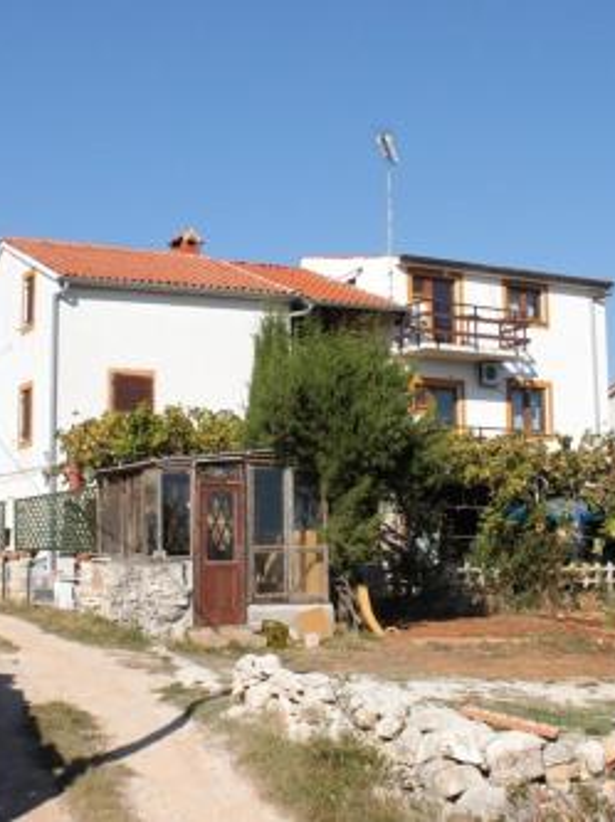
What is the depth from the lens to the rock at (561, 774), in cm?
936.7
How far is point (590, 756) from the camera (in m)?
9.41
